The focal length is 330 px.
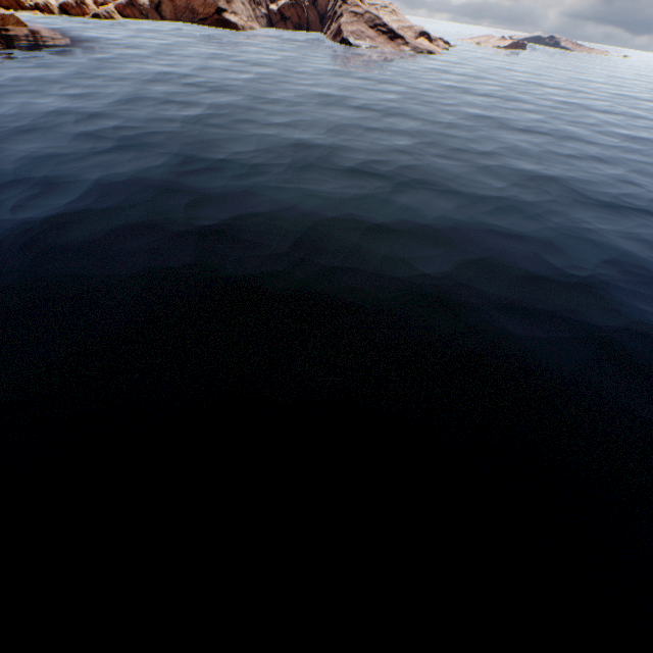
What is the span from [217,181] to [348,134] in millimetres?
15945

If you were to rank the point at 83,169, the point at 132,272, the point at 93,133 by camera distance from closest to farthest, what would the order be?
1. the point at 132,272
2. the point at 83,169
3. the point at 93,133

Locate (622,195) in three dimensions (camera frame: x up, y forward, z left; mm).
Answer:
(10528, 26219, -23802)

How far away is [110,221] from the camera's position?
16.3 meters

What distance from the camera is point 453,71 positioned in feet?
227

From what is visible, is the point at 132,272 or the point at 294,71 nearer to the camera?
the point at 132,272

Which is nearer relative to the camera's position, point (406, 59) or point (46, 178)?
point (46, 178)

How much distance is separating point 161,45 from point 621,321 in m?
75.7

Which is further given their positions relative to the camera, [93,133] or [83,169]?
[93,133]

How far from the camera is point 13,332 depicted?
1105 centimetres

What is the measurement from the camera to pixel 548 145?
34.9 metres

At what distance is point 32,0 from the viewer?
220 ft

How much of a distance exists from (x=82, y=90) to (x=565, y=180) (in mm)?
45757

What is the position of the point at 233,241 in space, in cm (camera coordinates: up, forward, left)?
(422, 1617, 462)

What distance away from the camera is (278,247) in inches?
637

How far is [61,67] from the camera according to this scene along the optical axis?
37750mm

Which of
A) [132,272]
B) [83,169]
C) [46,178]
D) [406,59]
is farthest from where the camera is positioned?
[406,59]

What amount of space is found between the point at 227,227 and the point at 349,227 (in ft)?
21.7

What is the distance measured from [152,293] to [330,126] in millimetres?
27210

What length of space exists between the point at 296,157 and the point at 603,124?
4813 centimetres

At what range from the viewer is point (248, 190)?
20.3 m

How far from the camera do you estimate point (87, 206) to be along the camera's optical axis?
1711 centimetres

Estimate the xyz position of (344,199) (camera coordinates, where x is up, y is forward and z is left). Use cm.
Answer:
(807, 2075, -113)
